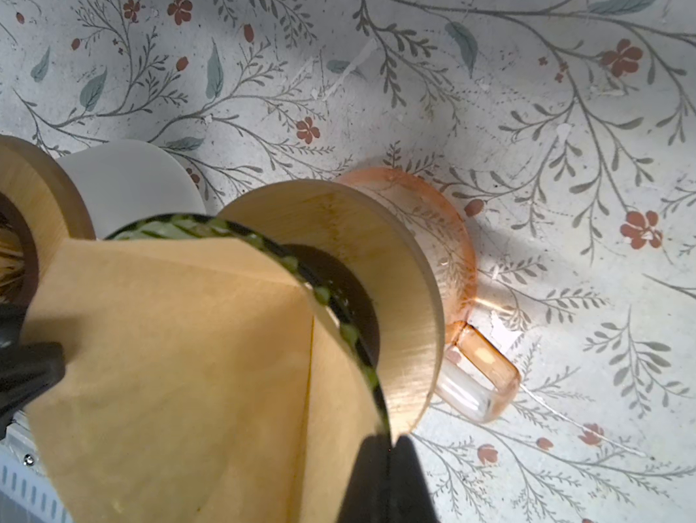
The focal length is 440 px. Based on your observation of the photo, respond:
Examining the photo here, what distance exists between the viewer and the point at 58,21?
294 mm

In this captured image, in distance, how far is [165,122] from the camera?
0.282 meters

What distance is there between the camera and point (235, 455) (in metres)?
0.142

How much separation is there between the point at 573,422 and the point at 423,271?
154mm

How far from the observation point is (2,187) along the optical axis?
203 mm

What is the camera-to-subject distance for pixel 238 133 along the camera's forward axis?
0.265 metres

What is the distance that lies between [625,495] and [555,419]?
0.166ft

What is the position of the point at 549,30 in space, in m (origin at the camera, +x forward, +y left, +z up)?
(0.191, -0.096, 0.103)

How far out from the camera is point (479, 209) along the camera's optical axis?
0.224 metres

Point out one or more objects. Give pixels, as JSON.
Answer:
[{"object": "orange mug", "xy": [436, 227]}]

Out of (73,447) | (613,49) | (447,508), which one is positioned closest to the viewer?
(73,447)

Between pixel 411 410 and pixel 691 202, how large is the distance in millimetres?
159

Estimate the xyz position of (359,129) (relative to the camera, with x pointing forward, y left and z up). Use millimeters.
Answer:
(238, -7, 69)

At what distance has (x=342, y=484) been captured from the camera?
0.120 meters

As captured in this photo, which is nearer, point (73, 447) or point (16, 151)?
point (73, 447)

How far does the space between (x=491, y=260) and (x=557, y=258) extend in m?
0.033

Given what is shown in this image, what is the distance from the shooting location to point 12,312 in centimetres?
11.9

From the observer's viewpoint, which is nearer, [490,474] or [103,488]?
[103,488]
